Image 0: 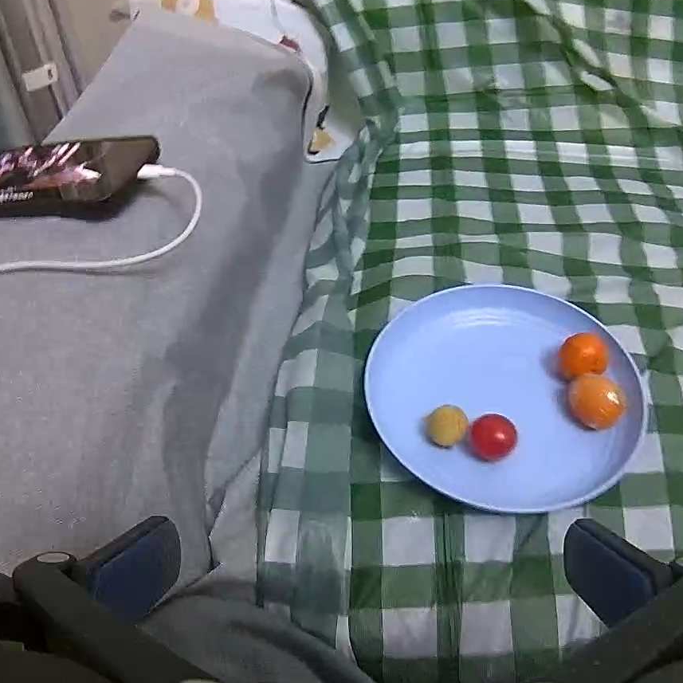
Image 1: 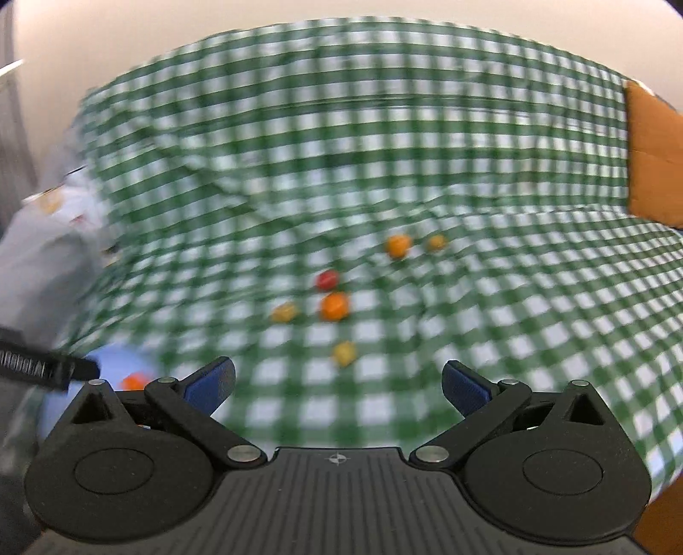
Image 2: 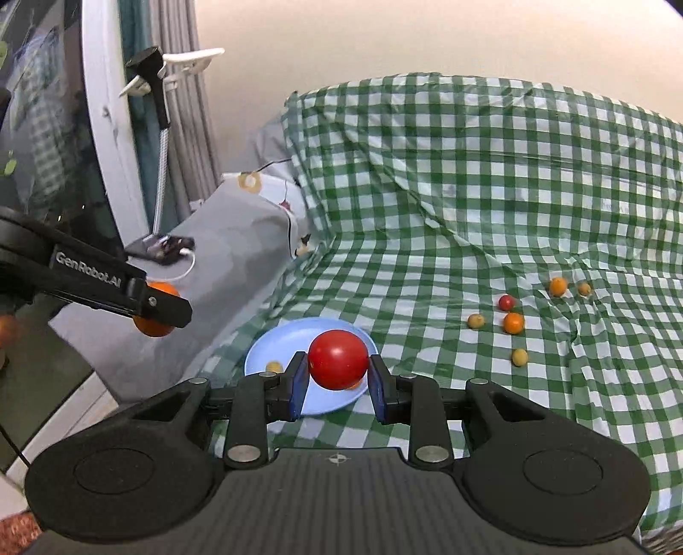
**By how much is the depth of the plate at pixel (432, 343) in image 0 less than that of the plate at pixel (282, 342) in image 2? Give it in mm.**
71 millimeters

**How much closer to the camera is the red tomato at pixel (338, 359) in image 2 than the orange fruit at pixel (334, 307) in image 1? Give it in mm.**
290 millimeters

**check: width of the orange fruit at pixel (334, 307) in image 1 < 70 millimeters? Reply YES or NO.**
YES

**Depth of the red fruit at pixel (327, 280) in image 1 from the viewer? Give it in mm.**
464 millimeters

